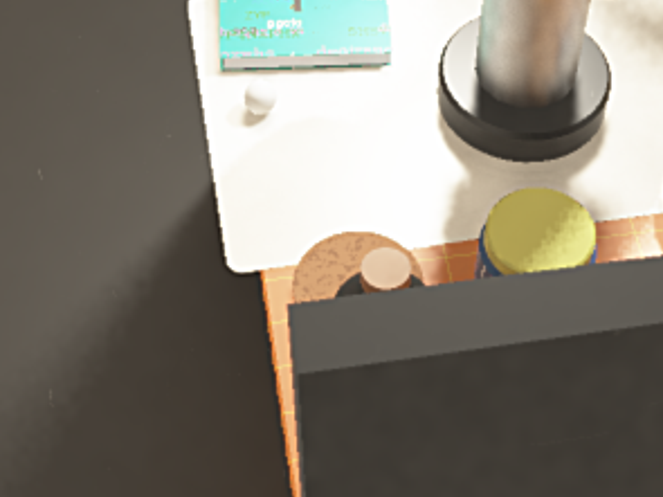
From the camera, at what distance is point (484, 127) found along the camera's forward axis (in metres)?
1.060

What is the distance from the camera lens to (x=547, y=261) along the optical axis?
893 mm

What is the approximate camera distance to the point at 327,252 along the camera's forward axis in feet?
3.379

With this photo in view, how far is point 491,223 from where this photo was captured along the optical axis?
0.911 metres

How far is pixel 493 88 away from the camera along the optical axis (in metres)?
1.068

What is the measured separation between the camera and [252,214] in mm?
1055
